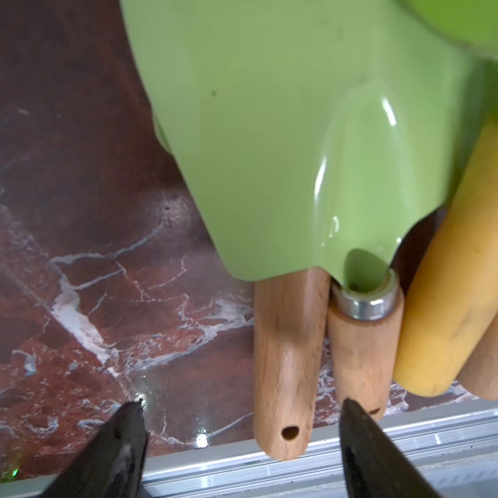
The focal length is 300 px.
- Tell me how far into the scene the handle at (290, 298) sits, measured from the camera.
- ~7.9 centimetres
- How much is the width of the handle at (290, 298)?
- ~2.0 centimetres
